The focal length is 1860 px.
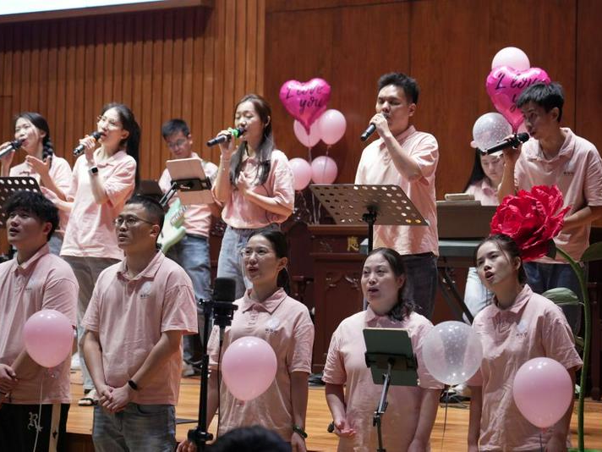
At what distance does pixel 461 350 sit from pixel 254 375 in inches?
28.7

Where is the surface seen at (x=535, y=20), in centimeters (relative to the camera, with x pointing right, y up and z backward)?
(165, 144, -1308)

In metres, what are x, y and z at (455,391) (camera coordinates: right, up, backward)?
(0.85, -0.91, -10.26)

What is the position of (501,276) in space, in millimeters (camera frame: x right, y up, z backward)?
(685, -172, -6336)

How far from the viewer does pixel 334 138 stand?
1408 cm

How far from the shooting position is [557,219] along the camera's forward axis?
6570 mm

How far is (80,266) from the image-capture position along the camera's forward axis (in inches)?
381

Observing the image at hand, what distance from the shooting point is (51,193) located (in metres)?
10.4

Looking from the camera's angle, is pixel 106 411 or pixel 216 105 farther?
pixel 216 105

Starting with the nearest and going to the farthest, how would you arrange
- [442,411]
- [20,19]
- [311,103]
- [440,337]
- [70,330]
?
[440,337] → [70,330] → [442,411] → [311,103] → [20,19]

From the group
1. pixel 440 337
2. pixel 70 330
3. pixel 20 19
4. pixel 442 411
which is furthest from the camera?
pixel 20 19

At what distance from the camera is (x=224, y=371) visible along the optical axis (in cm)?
626

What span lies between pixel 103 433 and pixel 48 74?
1044cm

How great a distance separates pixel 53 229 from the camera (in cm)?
797

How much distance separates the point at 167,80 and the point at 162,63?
0.18m

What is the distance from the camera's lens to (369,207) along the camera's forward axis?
790cm

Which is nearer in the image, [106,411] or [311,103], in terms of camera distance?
[106,411]

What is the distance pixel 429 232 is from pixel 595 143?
466 centimetres

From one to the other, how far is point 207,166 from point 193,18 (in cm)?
320

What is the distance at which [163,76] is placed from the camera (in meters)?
16.1

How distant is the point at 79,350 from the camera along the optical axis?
396 inches

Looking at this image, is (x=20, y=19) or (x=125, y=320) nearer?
(x=125, y=320)

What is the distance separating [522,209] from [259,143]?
3.09m
